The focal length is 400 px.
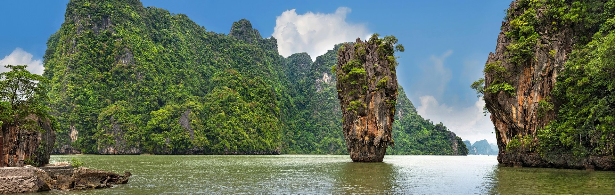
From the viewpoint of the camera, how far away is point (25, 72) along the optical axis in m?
25.2

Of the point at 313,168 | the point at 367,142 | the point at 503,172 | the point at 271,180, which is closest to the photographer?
the point at 271,180

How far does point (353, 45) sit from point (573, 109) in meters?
26.6

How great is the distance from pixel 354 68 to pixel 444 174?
21.1m

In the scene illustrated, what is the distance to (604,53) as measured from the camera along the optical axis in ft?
84.5

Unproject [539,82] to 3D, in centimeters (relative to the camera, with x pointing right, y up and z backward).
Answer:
(2072, 137, -3538)

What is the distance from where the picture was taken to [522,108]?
3672cm

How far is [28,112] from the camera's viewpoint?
25.0m

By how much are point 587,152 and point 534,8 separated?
14470mm

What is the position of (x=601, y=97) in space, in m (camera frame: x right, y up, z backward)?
(21.77, 0.00, -29.28)

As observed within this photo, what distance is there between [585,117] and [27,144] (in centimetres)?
3901

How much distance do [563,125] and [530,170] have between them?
14.6 feet

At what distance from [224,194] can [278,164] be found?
2944 centimetres

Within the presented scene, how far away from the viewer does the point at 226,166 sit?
41.9 meters

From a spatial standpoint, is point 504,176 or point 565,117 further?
point 565,117

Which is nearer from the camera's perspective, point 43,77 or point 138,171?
point 43,77

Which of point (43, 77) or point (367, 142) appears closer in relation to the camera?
point (43, 77)

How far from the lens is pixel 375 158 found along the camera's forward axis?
4956cm

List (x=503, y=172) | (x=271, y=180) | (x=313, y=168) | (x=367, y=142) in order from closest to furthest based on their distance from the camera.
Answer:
(x=271, y=180) < (x=503, y=172) < (x=313, y=168) < (x=367, y=142)

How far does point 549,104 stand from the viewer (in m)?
33.9

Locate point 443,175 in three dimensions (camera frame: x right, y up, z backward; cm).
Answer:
(1051, -601, -3058)

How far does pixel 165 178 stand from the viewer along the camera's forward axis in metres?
26.0

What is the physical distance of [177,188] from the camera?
65.2 ft
